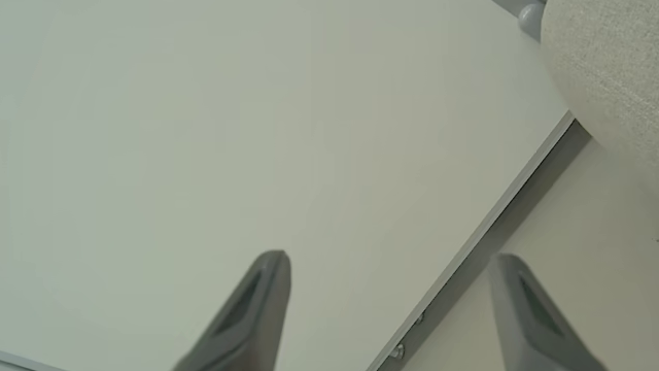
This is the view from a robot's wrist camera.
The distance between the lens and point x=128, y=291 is 91.6 centimeters.
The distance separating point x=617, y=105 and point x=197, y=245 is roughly 71.0 centimeters.
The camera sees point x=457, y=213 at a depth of 85.8 centimeters.
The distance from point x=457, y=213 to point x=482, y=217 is 4.5 centimeters.
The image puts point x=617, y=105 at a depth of 32.0 centimeters.
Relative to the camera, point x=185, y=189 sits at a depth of 82.7 centimeters.
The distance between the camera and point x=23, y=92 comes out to 75.1 centimeters.
